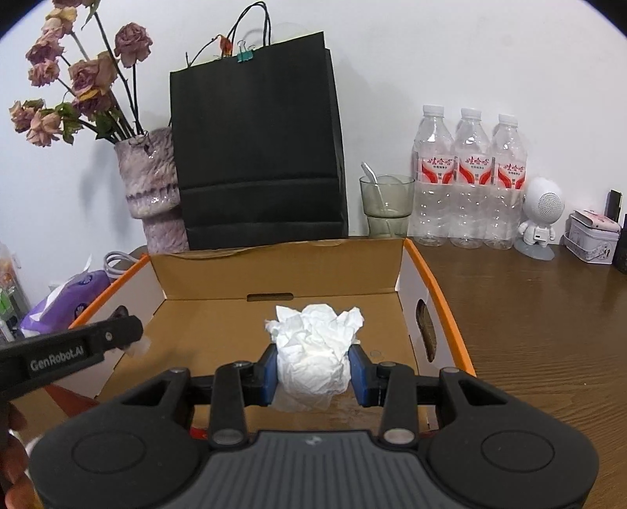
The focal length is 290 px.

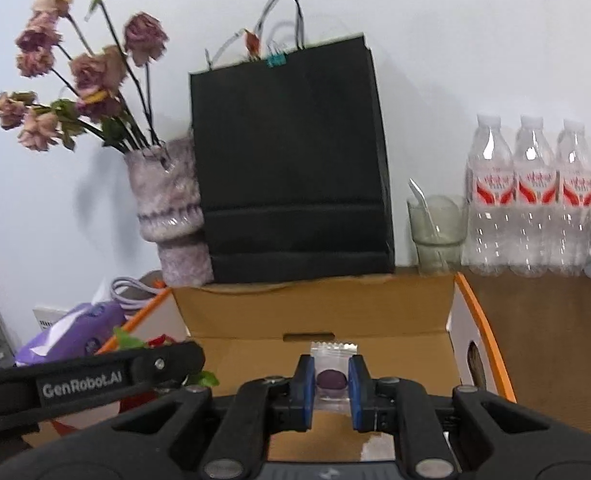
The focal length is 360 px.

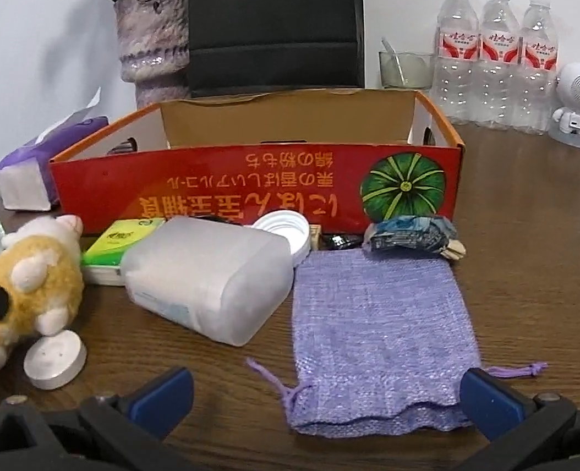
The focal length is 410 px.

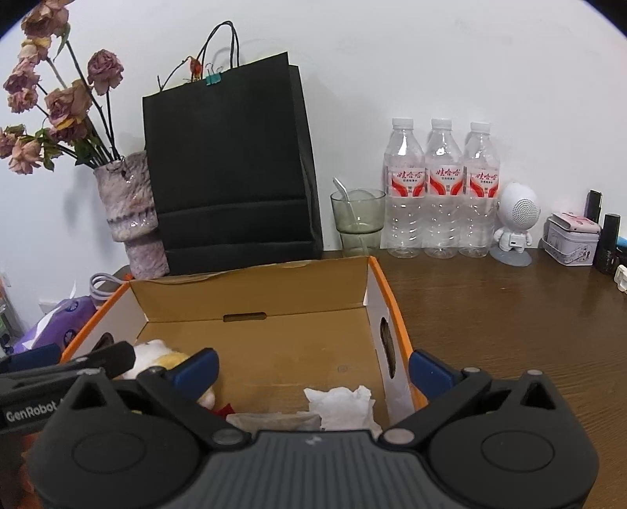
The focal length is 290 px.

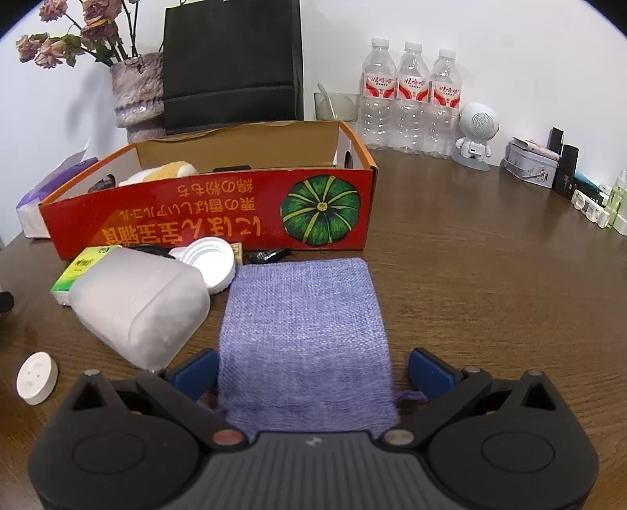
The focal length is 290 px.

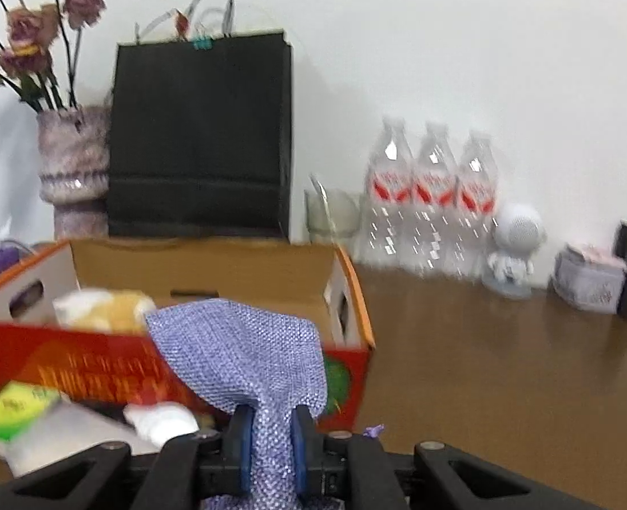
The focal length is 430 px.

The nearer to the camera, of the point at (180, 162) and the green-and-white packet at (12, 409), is the green-and-white packet at (12, 409).
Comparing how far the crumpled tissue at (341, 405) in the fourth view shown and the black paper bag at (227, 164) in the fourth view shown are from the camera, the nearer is the crumpled tissue.
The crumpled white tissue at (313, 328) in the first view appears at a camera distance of 14.1 cm.
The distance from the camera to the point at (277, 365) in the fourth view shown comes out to 29.2 cm.
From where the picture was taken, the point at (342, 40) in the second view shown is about 35.9 cm away.
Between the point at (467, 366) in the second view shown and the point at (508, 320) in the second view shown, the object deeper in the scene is the point at (508, 320) in the second view shown.
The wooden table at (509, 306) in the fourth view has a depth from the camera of 32.4 cm.
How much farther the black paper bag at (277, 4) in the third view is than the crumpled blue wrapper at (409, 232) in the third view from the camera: 26.2 cm.
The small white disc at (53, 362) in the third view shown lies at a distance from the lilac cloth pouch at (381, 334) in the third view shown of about 18.0 cm.
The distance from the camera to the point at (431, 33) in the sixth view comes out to 55.9 cm.
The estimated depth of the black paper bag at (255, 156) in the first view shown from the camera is 36.9 cm.
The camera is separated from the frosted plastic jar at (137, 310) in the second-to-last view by 13.1 cm.
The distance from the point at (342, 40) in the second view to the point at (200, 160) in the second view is 24.0 cm.
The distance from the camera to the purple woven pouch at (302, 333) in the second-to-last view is 16.4 cm.
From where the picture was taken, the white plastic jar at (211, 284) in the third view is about 19.8 cm away.
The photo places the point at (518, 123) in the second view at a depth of 41.3 cm.
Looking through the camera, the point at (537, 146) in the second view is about 38.1 cm away.
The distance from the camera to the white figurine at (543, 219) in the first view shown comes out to 36.1 cm.
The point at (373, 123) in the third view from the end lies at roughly 40.9 cm from the camera.
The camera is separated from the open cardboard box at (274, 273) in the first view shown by 33.9 cm.
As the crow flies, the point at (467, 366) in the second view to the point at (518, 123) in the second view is 35.3 cm.
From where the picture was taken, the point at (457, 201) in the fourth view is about 40.0 cm away.
